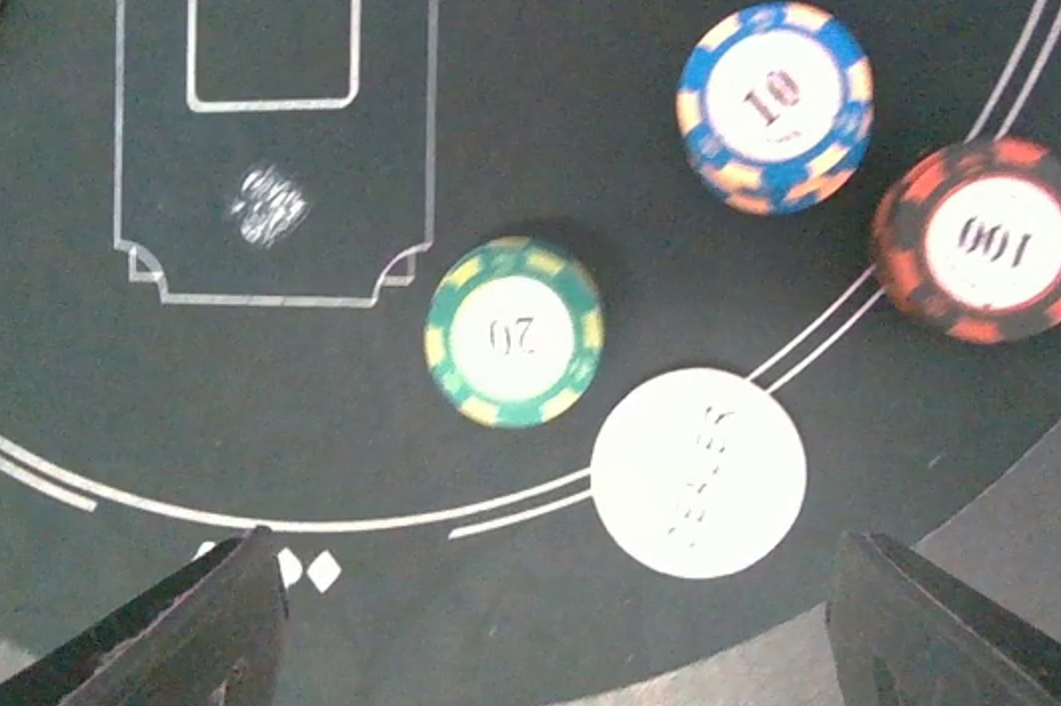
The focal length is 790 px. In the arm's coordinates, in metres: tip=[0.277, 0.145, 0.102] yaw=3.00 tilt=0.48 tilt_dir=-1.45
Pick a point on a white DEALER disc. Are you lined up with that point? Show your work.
White DEALER disc: at (695, 457)
Spot straight below the gripper: (605, 450)
Error right in the picture ≈ 0.020 m
Error up in the picture ≈ -0.001 m
Picture right, in the arm's axes = (cos(yaw), sin(yaw)) = (cos(3.00), sin(3.00)) = (-0.990, 0.141)
Picture up, in the arm's axes = (-sin(yaw), cos(yaw)) = (-0.141, -0.990)
Move = error right × picture right + error up × picture up = 0.020 × (-0.990, 0.141) + (-0.001) × (-0.141, -0.990) = (-0.020, 0.004) m
Goal = tip + move = (0.277, 0.145) + (-0.020, 0.004) = (0.257, 0.149) m
Distance to move = √((-0.020)² + 0.004²) = 0.02040 m
Lined up (within 0.02 m)? 0.02040 ≥ 0.02, so no
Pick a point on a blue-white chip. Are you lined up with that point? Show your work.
Blue-white chip: at (775, 83)
Spot straight below the gripper: (605, 450)
Error right in the picture ≈ 0.038 m
Error up in the picture ≈ 0.081 m
Picture right, in the arm's axes = (cos(yaw), sin(yaw)) = (cos(3.00), sin(3.00)) = (-0.990, 0.141)
Picture up, in the arm's axes = (-sin(yaw), cos(yaw)) = (-0.141, -0.990)
Move = error right × picture right + error up × picture up = 0.038 × (-0.990, 0.141) + 0.081 × (-0.141, -0.990) = (-0.049, -0.075) m
Goal = tip + move = (0.277, 0.145) + (-0.049, -0.075) = (0.228, 0.070) m
Distance to move = √((-0.049)² + (-0.075)²) = 0.090 m
Lined up (within 0.02 m)? 0.090 ≥ 0.02, so no
